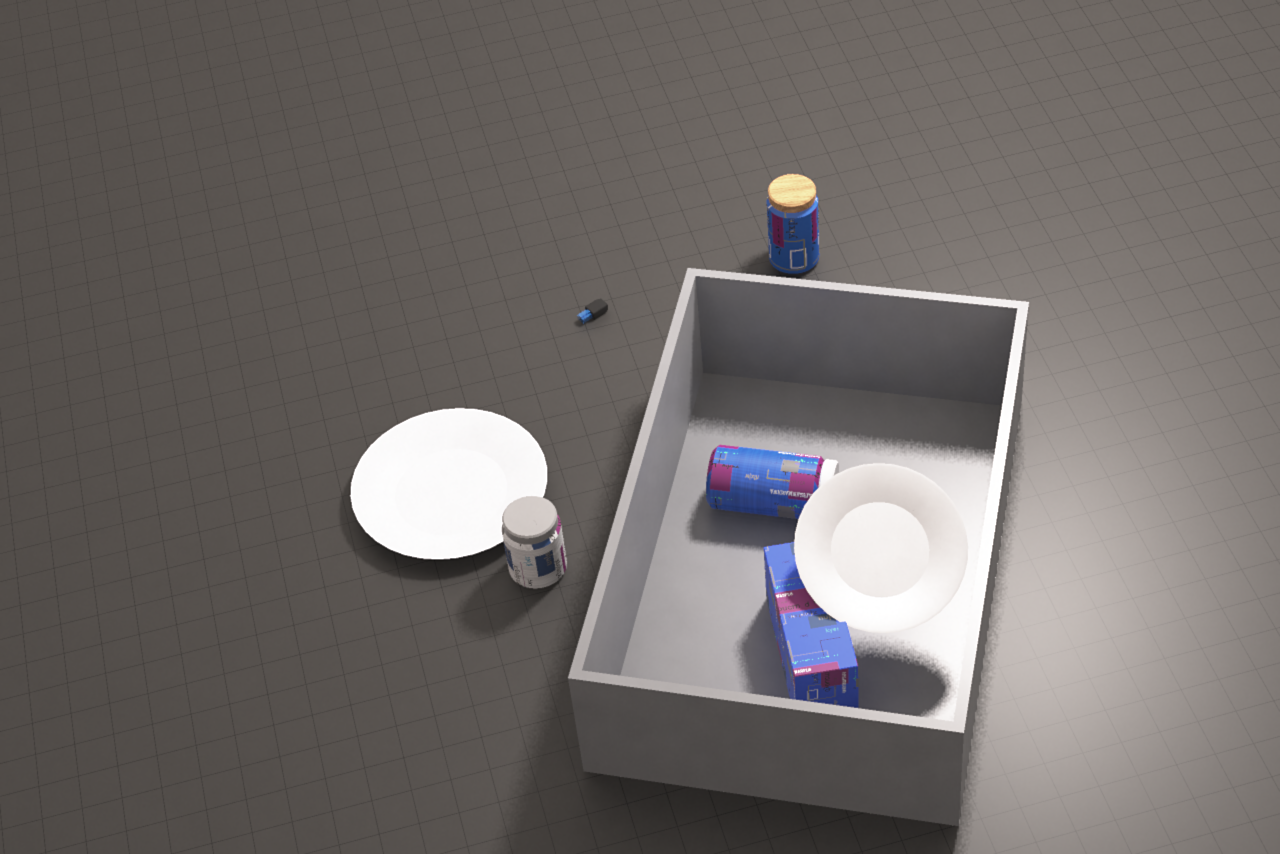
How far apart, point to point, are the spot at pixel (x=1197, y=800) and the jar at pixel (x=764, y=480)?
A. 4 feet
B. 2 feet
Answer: B
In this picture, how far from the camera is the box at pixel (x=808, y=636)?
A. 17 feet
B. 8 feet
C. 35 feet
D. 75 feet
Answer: B
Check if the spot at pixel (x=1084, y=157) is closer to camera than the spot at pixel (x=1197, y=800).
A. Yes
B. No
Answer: B
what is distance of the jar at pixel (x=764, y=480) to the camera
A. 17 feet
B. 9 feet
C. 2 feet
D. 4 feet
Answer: B
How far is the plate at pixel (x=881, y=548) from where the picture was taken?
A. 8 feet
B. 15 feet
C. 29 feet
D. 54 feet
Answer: A
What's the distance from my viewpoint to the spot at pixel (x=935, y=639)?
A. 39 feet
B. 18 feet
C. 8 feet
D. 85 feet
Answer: C
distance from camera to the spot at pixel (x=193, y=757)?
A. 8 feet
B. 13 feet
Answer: A
